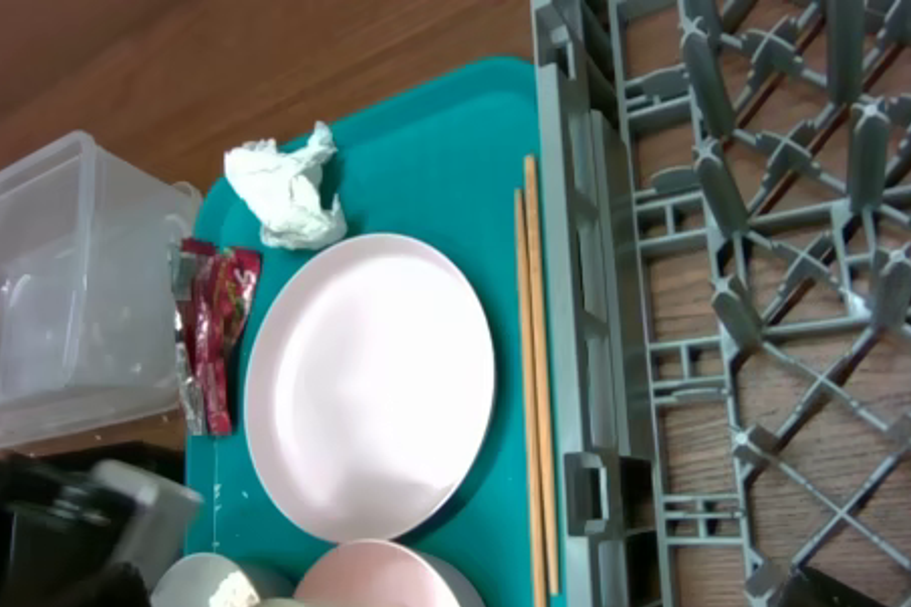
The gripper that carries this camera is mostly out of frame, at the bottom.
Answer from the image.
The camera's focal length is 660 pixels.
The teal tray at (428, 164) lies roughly 0.361 metres from the fingertips.
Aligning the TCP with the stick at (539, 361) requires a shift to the right.
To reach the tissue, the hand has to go left.
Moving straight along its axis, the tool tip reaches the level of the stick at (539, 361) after 0.246 metres.
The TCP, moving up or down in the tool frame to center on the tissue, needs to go 0.002 metres up.
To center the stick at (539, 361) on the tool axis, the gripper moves 0.041 metres right and 0.074 metres down.
